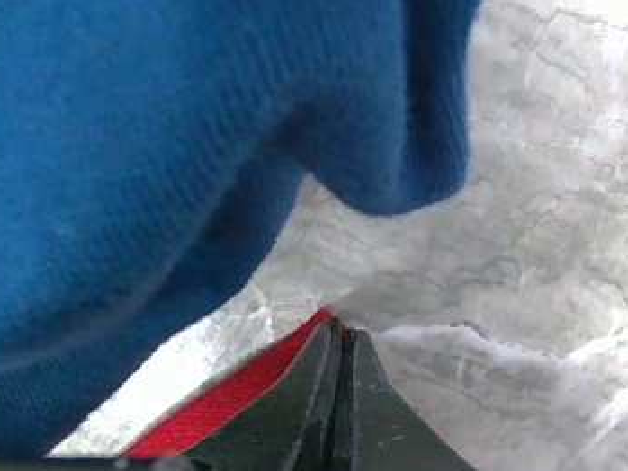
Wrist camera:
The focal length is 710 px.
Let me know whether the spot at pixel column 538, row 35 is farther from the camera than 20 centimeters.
no
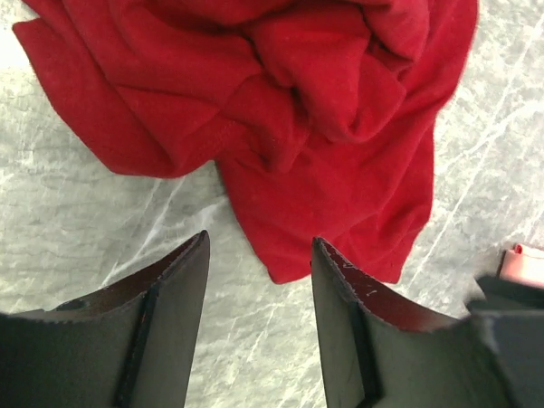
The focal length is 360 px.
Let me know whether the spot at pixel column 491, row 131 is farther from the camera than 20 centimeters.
yes
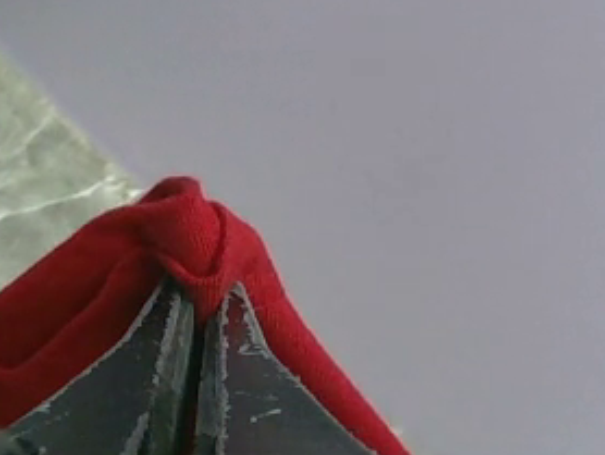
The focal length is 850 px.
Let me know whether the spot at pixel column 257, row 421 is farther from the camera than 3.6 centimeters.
yes
